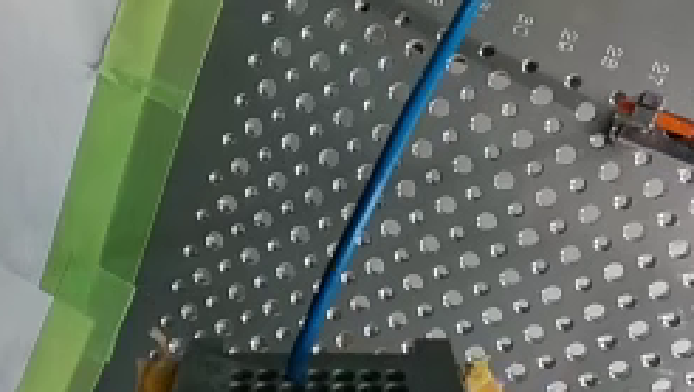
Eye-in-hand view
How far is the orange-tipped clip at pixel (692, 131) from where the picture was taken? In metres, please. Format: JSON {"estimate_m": 0.371}
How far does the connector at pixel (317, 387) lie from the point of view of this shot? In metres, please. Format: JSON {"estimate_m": 0.121}
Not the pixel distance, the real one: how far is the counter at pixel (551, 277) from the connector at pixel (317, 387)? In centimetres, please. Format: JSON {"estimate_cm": 28.7}
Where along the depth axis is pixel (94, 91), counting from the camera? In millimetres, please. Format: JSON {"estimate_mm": 430}
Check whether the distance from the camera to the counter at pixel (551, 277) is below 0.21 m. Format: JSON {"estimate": false}
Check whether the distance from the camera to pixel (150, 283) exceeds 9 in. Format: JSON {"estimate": true}
